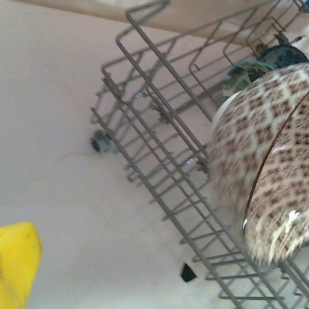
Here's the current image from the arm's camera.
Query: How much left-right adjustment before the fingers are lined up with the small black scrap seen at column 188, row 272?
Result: Right by 5 millimetres
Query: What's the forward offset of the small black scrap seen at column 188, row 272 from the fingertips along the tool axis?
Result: 225 millimetres
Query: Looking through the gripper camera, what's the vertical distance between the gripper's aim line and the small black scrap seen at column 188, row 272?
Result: Down by 303 millimetres
